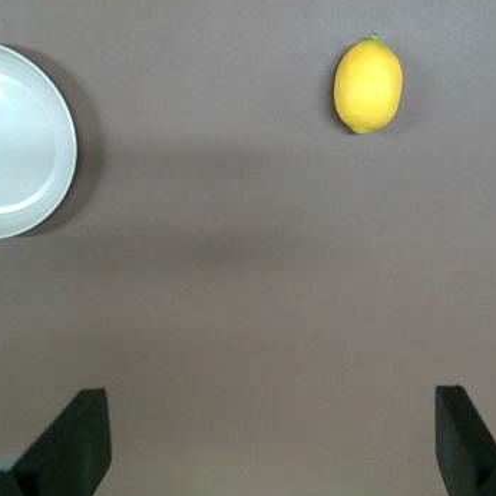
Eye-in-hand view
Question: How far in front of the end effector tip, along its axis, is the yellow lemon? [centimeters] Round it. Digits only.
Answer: 35

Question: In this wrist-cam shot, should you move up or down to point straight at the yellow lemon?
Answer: up

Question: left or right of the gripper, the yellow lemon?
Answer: right

